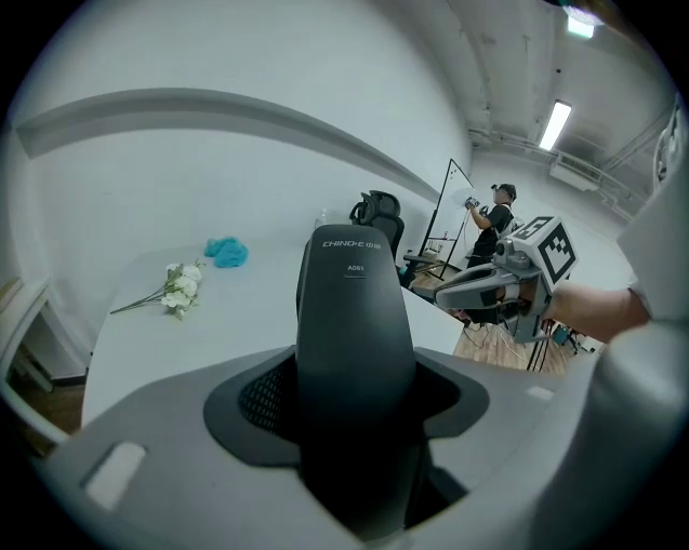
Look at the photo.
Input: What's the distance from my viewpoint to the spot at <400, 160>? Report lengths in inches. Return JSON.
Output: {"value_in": 50.3}
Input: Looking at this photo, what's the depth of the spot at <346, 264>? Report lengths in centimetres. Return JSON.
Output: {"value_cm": 10.4}
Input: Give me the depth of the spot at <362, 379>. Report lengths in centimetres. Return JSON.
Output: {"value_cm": 7.3}
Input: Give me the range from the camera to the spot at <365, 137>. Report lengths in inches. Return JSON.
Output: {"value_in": 37.2}
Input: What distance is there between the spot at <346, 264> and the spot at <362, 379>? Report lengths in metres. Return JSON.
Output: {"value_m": 0.067}
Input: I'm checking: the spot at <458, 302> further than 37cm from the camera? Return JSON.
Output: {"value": false}
